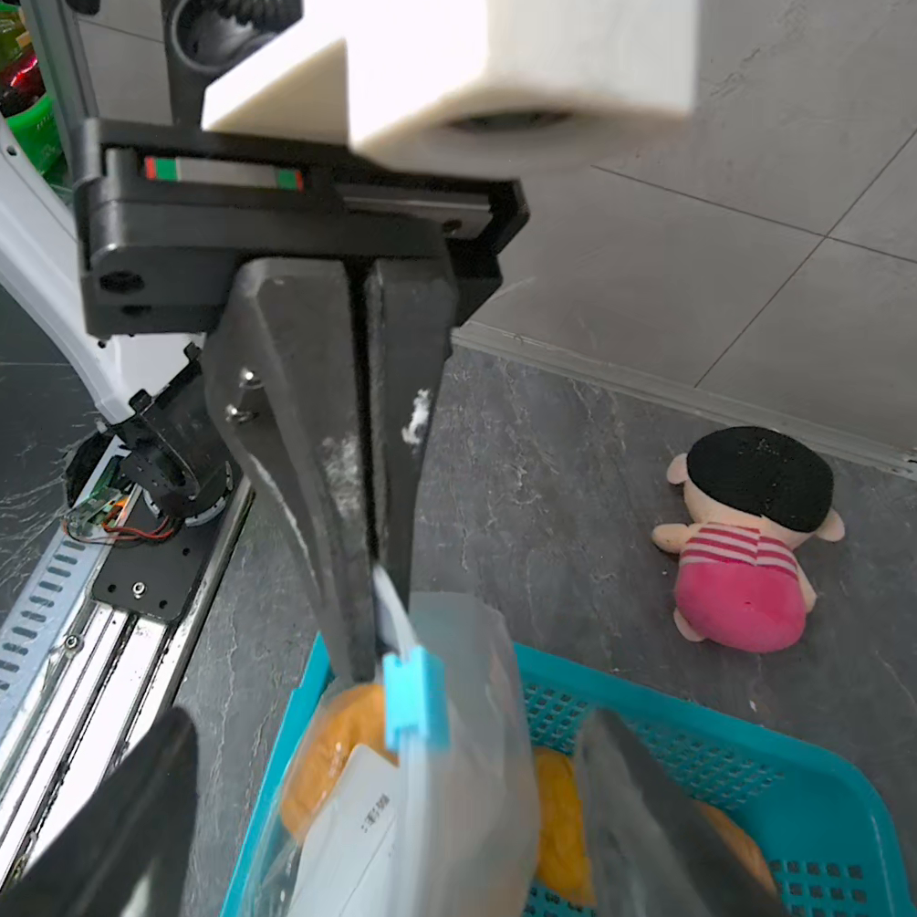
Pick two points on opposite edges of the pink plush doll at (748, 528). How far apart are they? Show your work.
Actual size ≈ 17.2 cm
Edges: (720, 642), (773, 432)
Size in the image = sqrt((773 - 720)^2 + (642 - 432)^2) = 217 px
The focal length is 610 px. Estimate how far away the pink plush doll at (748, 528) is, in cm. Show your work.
Distance from the camera = focal length * actual size / size in the image = 610 * 17.2 / 217 = 48.4 cm
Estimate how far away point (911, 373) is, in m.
0.64
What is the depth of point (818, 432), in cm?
69.1
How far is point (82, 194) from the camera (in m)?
0.12
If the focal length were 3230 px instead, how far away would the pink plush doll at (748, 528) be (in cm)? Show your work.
Distance from the camera = focal length * actual size / size in the image = 3230 * 17.2 / 217 = 256.0 cm
